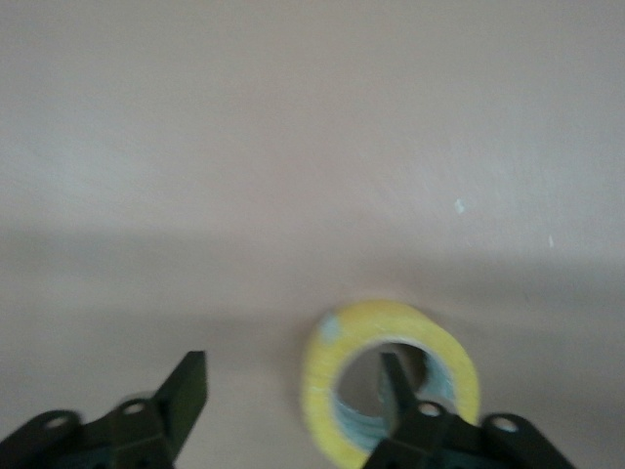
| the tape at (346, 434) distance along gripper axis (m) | 0.068 |
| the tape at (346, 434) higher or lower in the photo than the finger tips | lower |
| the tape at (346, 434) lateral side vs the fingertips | right |
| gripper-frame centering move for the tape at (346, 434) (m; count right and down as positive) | (0.030, 0.068) |
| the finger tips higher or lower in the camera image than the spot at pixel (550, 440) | higher |
